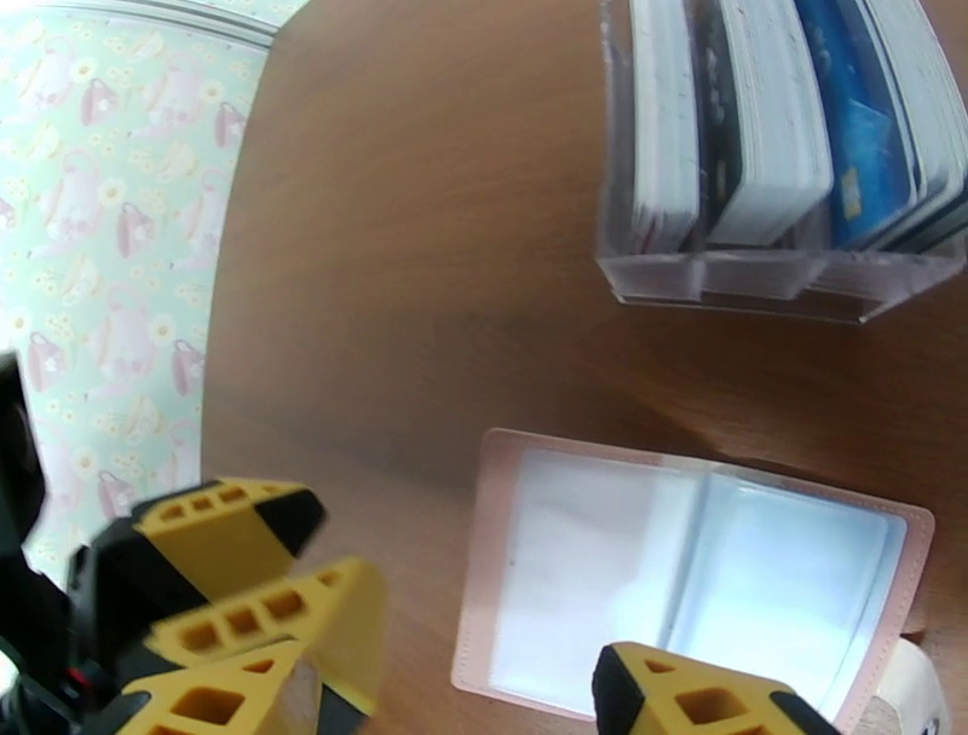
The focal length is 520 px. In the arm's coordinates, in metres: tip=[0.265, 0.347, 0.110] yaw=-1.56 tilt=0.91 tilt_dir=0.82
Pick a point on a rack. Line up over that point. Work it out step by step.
Rack: at (725, 283)
Going straight down, the gripper lands at: (678, 558)
Error right in the image ≈ 0.027 m
Error up in the image ≈ 0.087 m
Image right, in the arm's axes = (cos(yaw), sin(yaw)) = (cos(-1.56), sin(-1.56)) = (0.011, -1.000)
Image up, in the arm's axes = (-sin(yaw), cos(yaw)) = (1.000, 0.011)
Move = error right × image right + error up × image up = 0.027 × (0.011, -1.000) + 0.087 × (1.000, 0.011) = (0.087, -0.026) m
Goal = tip + move = (0.265, 0.347) + (0.087, -0.026) = (0.352, 0.321) m
Length of the move = √(0.087² + (-0.026)²) = 0.091 m
Lined up before the move (within 0.02 m)? 0.091 ≥ 0.02, so no
